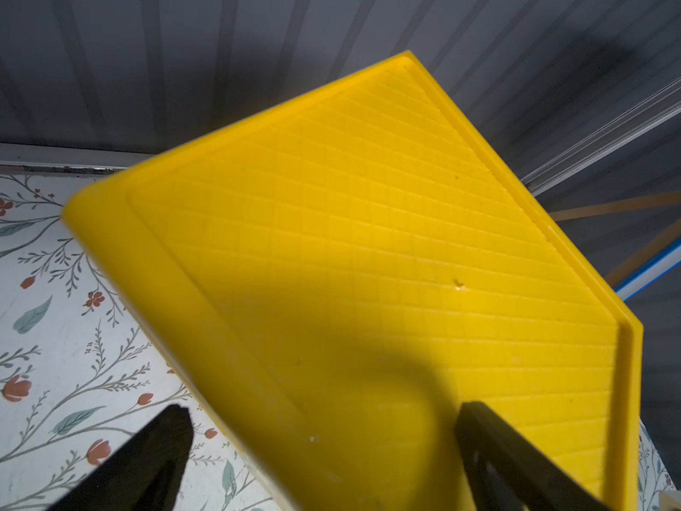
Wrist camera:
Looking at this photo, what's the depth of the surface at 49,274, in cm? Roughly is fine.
Depth: 23 centimetres.

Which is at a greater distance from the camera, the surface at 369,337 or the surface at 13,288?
It would be the surface at 13,288.

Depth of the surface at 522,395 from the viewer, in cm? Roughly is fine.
It's 12 centimetres away.

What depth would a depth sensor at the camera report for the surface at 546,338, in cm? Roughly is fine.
The camera is 14 centimetres from the surface at 546,338.

